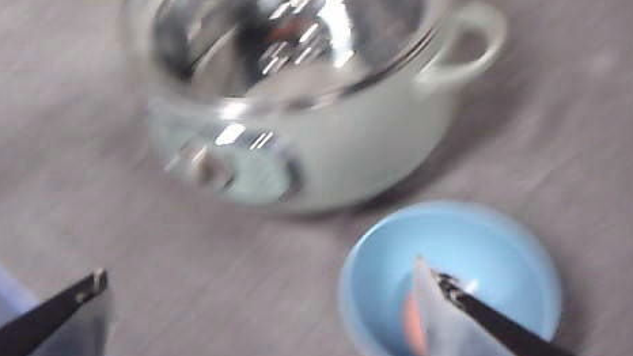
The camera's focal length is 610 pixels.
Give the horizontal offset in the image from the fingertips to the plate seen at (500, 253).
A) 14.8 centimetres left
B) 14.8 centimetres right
B)
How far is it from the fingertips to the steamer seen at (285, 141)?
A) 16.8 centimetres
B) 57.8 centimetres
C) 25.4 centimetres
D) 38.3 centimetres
C)
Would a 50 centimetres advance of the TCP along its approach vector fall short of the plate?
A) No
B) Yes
A)
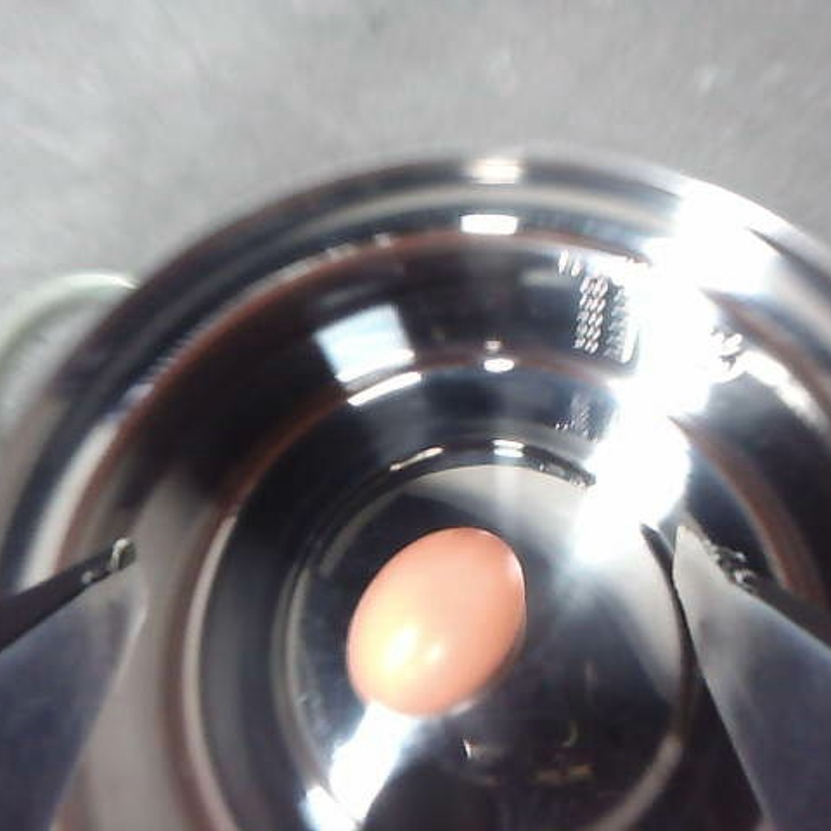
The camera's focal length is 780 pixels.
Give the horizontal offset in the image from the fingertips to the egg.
0.6 centimetres right
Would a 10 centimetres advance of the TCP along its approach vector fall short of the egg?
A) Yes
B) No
B)
